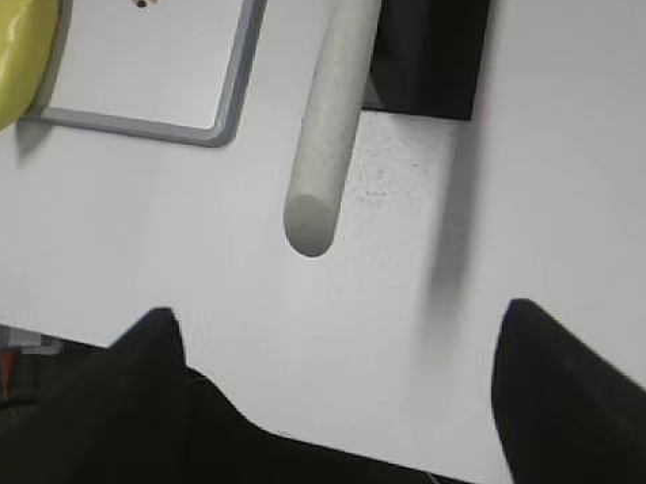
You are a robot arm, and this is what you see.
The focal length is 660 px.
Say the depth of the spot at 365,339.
0.360 m
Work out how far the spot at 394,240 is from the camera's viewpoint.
0.363 m
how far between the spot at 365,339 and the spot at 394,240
0.056 m
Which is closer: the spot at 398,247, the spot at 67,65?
the spot at 398,247
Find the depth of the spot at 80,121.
0.411 m
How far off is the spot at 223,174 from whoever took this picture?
0.393 m
